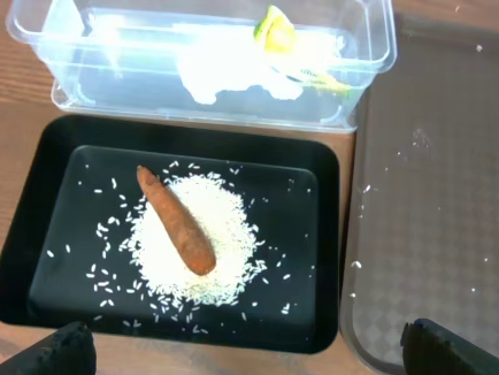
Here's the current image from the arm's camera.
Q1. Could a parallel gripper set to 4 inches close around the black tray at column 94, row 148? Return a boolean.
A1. false

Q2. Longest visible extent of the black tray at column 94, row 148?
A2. 11.0 inches

